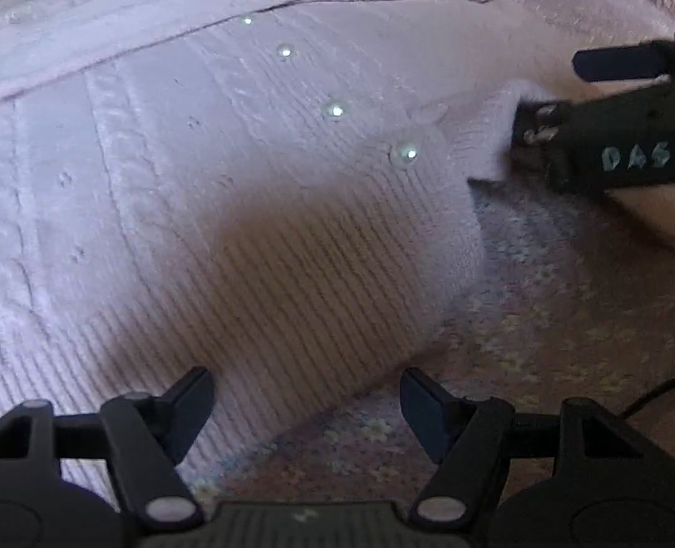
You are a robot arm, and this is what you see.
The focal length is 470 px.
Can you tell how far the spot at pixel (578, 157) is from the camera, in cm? approx. 13.1 cm
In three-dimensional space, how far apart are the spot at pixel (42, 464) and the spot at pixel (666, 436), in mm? approx. 200 mm
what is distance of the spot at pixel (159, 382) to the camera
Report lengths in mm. approx. 136 mm
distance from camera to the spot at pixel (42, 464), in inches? approx. 2.4 in
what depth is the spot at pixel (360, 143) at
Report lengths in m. approx. 0.201 m
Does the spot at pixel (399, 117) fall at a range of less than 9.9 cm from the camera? no
